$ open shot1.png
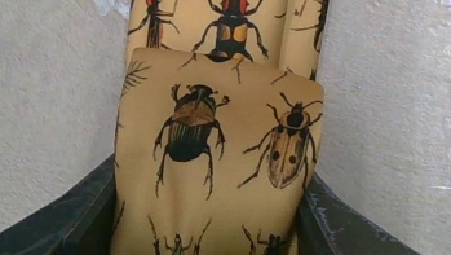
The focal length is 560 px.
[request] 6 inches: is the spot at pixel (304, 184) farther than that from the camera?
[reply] No.
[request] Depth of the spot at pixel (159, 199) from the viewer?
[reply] 4.5 inches.
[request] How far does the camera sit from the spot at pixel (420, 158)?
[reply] 6.1 inches.
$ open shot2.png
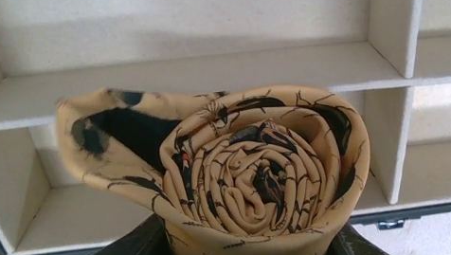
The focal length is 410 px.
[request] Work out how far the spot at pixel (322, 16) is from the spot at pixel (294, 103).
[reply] 2.9 inches.
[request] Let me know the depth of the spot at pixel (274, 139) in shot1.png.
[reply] 4.5 inches.
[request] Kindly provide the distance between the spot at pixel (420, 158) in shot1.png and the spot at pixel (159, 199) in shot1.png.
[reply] 3.1 inches.
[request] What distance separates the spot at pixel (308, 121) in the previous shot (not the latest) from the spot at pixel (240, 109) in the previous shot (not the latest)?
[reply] 0.6 inches.
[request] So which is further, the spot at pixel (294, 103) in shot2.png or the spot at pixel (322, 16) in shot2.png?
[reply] The spot at pixel (322, 16) in shot2.png.
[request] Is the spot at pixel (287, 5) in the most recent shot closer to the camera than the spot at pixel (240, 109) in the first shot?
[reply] No.
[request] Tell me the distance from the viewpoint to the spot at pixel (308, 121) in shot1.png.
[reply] 4.5 inches.
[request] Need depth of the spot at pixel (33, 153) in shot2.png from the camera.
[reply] 8.0 inches.
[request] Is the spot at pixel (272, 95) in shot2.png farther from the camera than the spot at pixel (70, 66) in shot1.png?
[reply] No.
